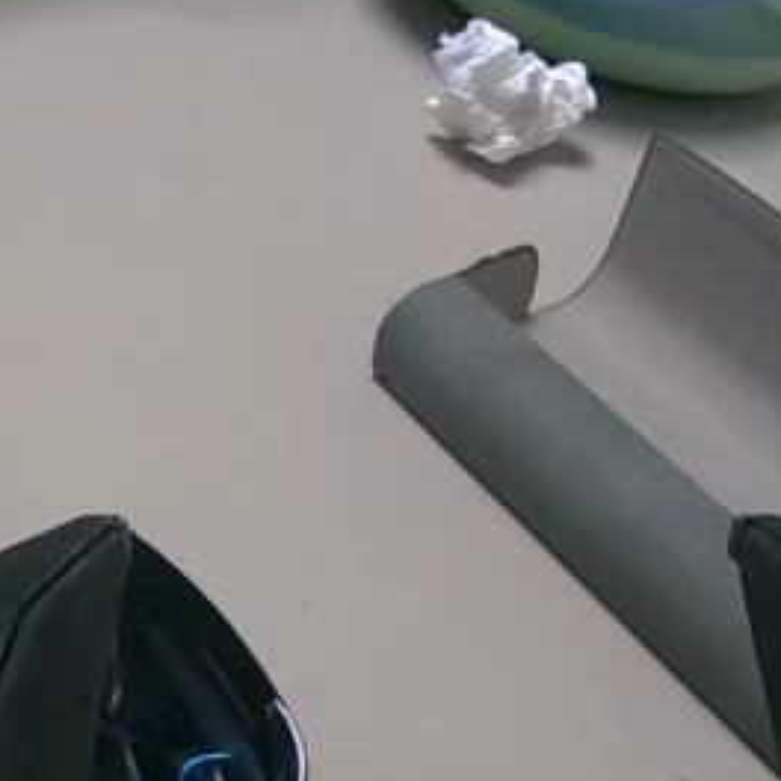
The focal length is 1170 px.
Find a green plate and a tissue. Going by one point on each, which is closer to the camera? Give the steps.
Green plate: at (744, 45), depth: about 42.4 cm
Tissue: at (507, 102), depth: about 36.3 cm
Compare the depths: 36.3 < 42.4
Closer to the camera: tissue
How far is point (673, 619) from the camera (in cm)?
23.8
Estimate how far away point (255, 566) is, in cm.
23.7
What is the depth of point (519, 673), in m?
0.23
